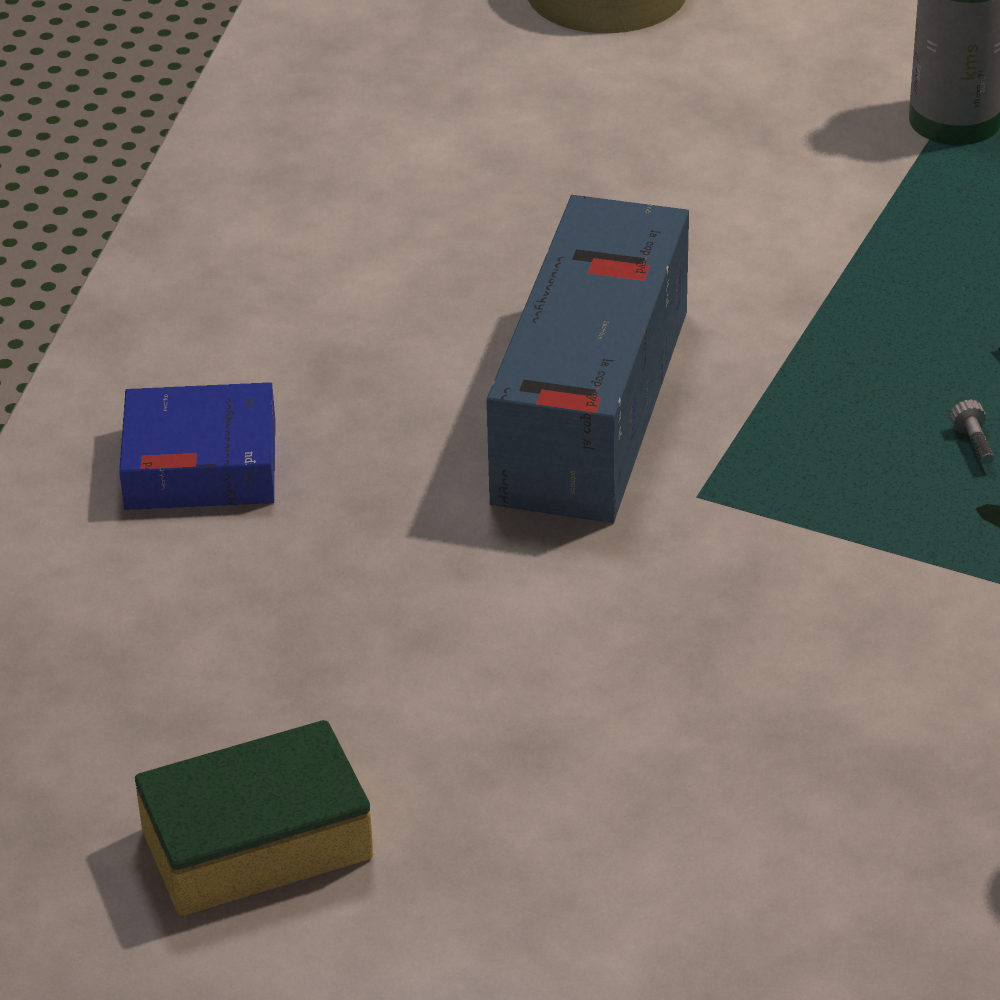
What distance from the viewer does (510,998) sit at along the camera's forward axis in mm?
1430

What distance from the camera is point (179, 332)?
1828 mm

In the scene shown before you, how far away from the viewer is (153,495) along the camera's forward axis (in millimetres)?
1698

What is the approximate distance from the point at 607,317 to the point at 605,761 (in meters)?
0.282

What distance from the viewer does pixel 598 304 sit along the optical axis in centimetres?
171.3

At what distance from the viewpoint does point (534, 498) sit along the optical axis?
1689 millimetres

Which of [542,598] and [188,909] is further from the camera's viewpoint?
[542,598]

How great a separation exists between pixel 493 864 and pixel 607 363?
1.034 feet

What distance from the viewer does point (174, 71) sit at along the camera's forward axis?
3479 millimetres

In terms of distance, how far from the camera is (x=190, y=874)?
1.455 metres

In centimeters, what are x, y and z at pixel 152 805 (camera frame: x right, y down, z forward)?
(-16.8, 14.8, 147.6)

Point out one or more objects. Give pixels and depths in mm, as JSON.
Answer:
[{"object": "sponge", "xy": [254, 817], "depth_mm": 1468}, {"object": "bolt", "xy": [972, 424], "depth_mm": 1725}]

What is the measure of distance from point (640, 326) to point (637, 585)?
15.1 centimetres

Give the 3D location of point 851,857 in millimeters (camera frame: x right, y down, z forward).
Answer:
(172, 175, 1493)

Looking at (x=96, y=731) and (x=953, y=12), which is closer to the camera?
(x=96, y=731)

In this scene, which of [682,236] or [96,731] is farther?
[682,236]

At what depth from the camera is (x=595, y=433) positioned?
5.406 feet

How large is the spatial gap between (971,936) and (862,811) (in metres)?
0.094
